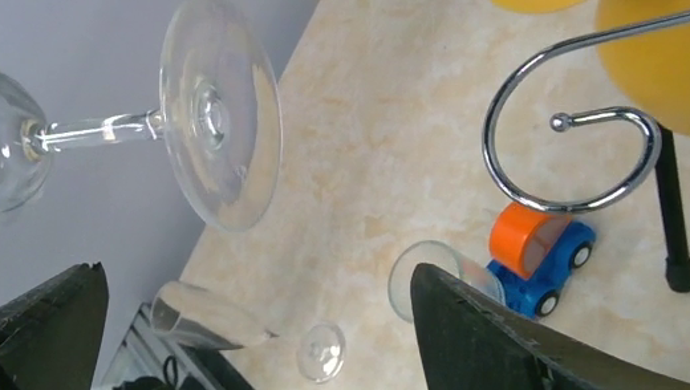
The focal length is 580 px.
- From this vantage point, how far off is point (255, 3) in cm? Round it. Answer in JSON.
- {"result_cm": 92}
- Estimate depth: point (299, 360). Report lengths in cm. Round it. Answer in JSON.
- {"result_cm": 67}
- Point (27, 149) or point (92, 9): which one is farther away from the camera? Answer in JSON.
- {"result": "point (92, 9)"}
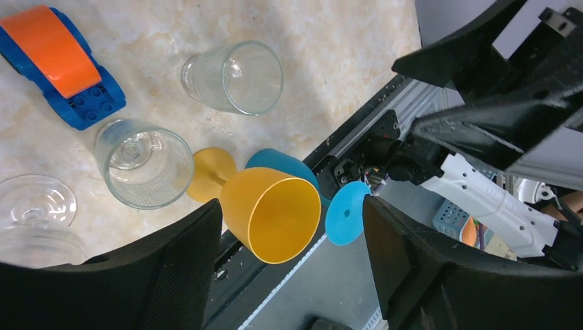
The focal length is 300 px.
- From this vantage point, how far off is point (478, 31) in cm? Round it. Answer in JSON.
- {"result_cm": 26}
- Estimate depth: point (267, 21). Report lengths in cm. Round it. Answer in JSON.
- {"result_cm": 39}
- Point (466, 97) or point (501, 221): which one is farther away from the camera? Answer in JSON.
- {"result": "point (501, 221)"}
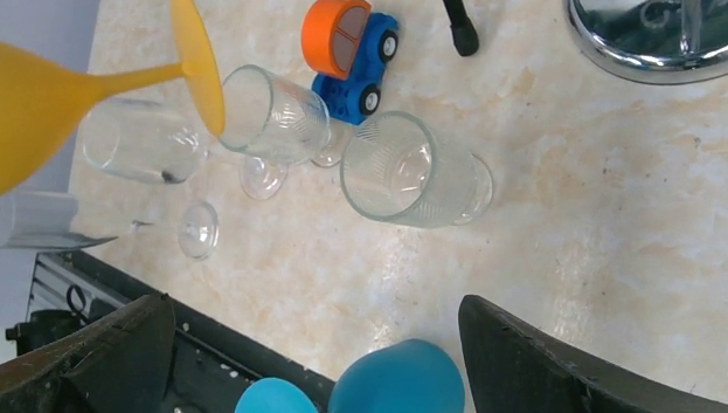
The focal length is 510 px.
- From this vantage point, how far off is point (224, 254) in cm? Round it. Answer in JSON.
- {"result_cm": 55}
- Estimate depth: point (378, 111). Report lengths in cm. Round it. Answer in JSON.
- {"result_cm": 46}
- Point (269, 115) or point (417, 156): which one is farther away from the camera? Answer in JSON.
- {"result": "point (269, 115)"}
